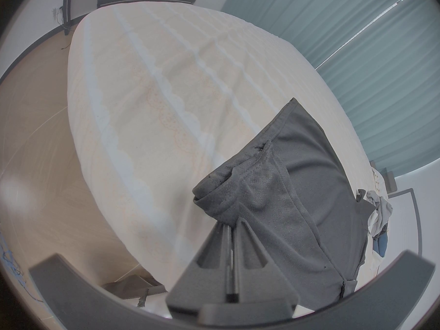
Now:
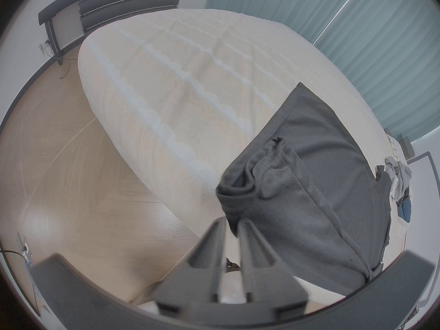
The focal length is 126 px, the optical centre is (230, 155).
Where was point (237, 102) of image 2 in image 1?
[205, 112]
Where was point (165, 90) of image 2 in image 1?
[127, 85]
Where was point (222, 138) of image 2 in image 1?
[172, 154]
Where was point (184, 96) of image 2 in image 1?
[145, 95]
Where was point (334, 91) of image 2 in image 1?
[326, 117]
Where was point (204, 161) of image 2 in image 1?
[142, 179]
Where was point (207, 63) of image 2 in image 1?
[187, 63]
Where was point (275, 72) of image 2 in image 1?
[265, 86]
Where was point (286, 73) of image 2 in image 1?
[278, 90]
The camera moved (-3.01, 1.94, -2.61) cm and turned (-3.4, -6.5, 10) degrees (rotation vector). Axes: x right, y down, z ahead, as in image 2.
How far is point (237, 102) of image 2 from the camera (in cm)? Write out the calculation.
Same point in image 1: (205, 112)
Lens distortion: small
Corrected for the turn = (205, 112) rotated by (3.4, 6.5, -10) degrees = (211, 108)
Parallax in x = 211 - 237 = -26 px
Pixels from centre = 211 - 230 = -19 px
Depth = (focal length · move right - pixels from centre · move ahead) / parallax = (126 · (-3.01) - (-19) · (-2.61)) / (-26) = (-379.26 - 49.59) / (-26) = -428.85 / (-26) = 16.5 cm
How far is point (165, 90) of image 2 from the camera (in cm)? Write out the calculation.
Same point in image 1: (127, 85)
Lens distortion: too large to triangulate
Depth ≈ 13.6 cm
